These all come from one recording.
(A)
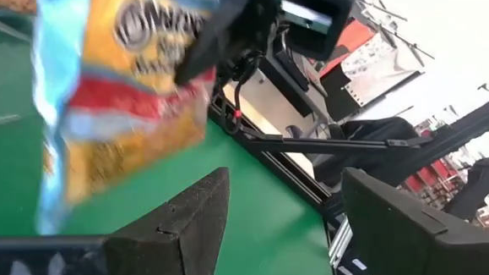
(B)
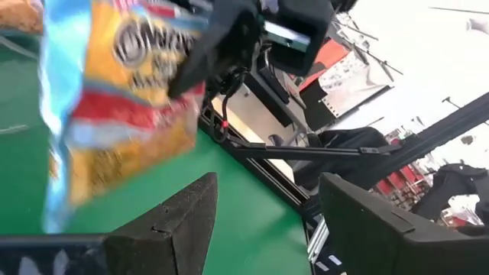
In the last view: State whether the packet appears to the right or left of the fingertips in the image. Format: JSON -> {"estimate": "left"}
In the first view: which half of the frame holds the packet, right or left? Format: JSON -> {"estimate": "left"}
